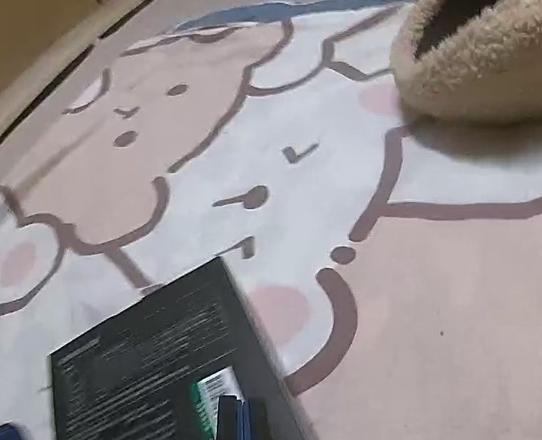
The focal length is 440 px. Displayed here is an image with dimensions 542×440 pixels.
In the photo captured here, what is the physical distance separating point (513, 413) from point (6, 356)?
30.6cm

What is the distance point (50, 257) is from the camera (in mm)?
320

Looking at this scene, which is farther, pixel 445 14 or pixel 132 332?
pixel 445 14

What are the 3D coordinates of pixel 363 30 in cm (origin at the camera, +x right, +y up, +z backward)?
(8.7, 17.8, -38.1)

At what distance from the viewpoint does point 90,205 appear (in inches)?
13.86

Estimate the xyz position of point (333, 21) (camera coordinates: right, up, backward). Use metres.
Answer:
(0.063, 0.196, -0.403)

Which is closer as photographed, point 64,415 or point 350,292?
point 64,415

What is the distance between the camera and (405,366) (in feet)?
0.566

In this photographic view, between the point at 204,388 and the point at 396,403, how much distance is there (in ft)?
0.255

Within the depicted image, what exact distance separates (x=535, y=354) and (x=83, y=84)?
24.83 inches

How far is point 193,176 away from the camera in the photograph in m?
0.339

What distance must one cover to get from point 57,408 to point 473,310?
0.188 m

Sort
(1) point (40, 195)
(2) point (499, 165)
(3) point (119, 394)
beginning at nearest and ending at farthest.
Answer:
(3) point (119, 394) → (2) point (499, 165) → (1) point (40, 195)

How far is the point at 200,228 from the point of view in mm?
293

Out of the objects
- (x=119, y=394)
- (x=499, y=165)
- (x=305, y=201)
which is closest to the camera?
(x=119, y=394)

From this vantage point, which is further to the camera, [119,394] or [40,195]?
[40,195]

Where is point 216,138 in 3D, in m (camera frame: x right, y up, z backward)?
(-0.045, 0.069, -0.367)

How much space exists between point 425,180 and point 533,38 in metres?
0.105

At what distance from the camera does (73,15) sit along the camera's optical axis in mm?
931

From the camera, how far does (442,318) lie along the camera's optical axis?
18.2cm

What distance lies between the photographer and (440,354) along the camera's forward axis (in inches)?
6.71

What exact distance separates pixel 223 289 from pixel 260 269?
0.065 meters

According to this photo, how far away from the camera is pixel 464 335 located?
0.172m
